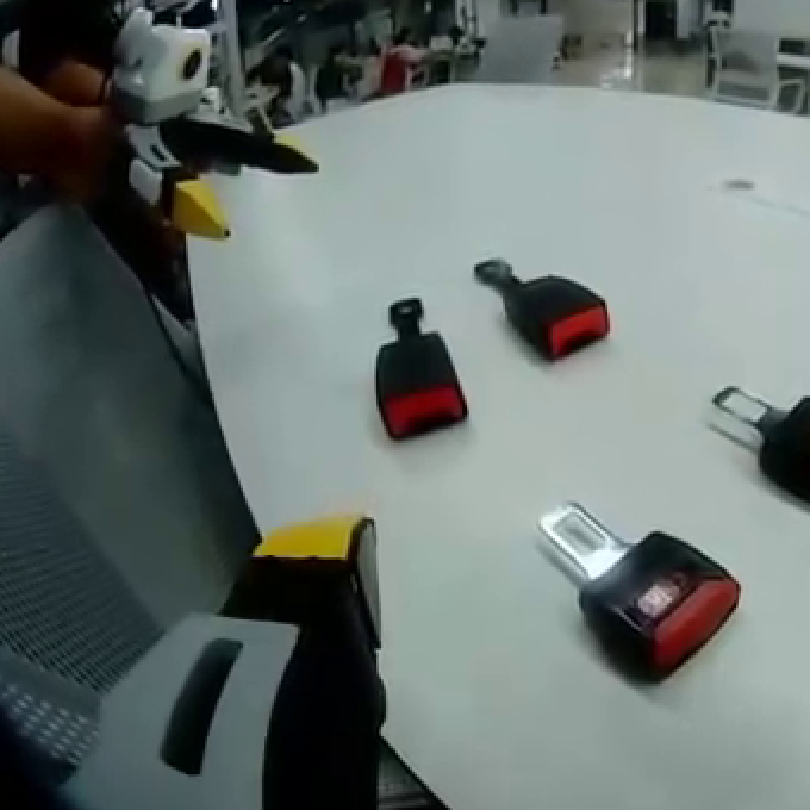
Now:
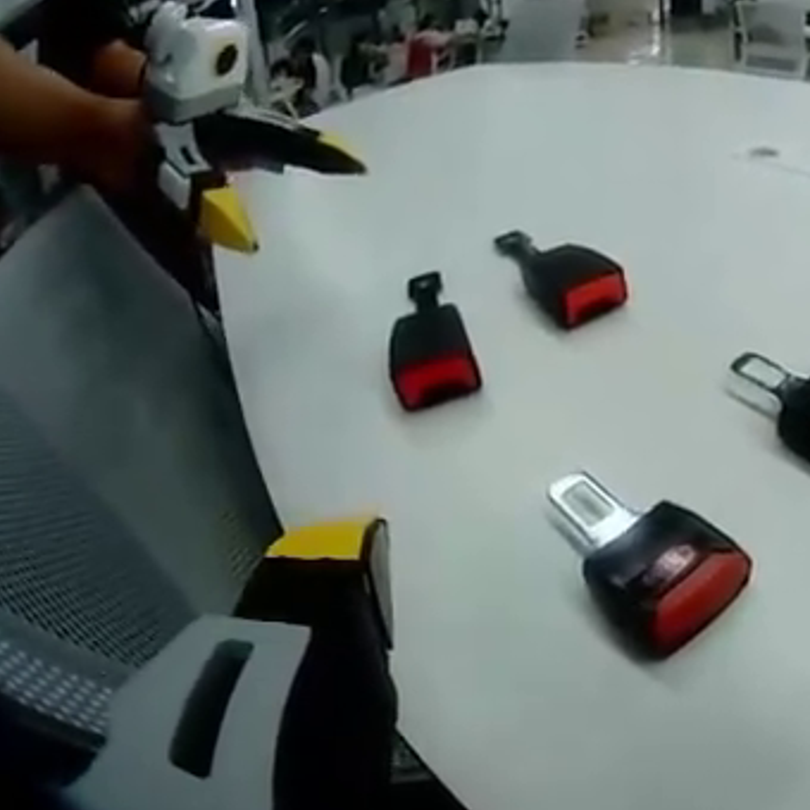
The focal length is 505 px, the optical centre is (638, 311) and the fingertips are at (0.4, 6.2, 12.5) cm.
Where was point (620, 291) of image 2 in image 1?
[603, 324]
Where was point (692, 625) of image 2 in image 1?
[685, 650]
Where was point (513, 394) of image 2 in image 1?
[499, 424]
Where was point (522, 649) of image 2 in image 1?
[520, 676]
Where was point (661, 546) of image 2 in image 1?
[654, 575]
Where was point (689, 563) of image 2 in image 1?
[683, 590]
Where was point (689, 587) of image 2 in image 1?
[684, 613]
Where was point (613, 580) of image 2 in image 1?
[611, 609]
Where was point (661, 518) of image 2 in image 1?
[653, 547]
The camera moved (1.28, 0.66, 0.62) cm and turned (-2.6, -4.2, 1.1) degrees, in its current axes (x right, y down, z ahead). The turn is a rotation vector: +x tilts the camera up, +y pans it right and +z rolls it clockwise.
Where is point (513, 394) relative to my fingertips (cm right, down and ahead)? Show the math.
Match in image 1: (499, 424)
Lens distortion: too large to triangulate
Depth by eye ≈ 28.8 cm
Right of the camera ≈ -7.3 cm
Down from the camera ≈ 4.9 cm
From the fingertips = (right, down, depth) - fingertips = (-7.3, 4.9, 28.8) - (0.4, 6.2, 12.5) = (-7.7, -1.3, 16.3) cm
If I closed now, would that point be between the fingertips? no
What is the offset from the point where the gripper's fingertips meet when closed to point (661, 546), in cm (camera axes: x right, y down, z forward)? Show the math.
Match in image 1: (654, 575)
Lens distortion: large, but it mostly cancels out here
Without the rotation = (654, 575) rotated by (2.6, 4.2, -1.1) degrees = (695, 547)
Disparity in x = 695 - 661 = 34 px
Pixels from centre = 695 - 638 = 57 px
Depth = (focal length × move right - pixels from centre × move ahead) / disparity = (505 × 1.28 - 57 × 0.62) / 34 = (646.4 - 35.34) / 34 = 611.06 / 34 = 18.0 cm
Right of the camera ≈ 0.9 cm
Down from the camera ≈ 9.1 cm
From the fingertips = (right, down, depth) - fingertips = (0.9, 9.1, 18.0) - (0.4, 6.2, 12.5) = (0.5, 2.9, 5.5) cm
If I closed now, would that point be between the fingertips? no
